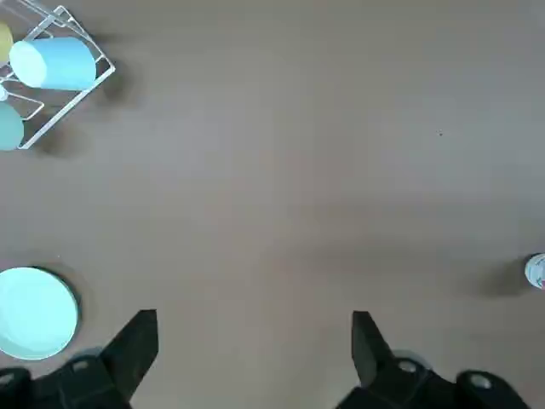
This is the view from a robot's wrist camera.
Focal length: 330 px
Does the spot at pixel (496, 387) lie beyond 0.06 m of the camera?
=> Yes.
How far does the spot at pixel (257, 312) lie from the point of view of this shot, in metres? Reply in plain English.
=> Measured from the camera, the spot at pixel (257, 312) is 0.647 m away.
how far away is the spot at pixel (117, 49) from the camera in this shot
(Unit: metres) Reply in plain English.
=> From the lens, the spot at pixel (117, 49) is about 0.586 m away.
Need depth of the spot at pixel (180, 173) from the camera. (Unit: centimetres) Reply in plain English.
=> The spot at pixel (180, 173) has a depth from the camera of 61.3 cm.
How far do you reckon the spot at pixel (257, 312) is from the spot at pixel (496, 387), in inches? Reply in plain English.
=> The 3D distance between the spot at pixel (257, 312) and the spot at pixel (496, 387) comes to 23.2 in.
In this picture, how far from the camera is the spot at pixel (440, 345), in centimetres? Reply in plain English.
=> The spot at pixel (440, 345) appears at a camera distance of 65.4 cm.
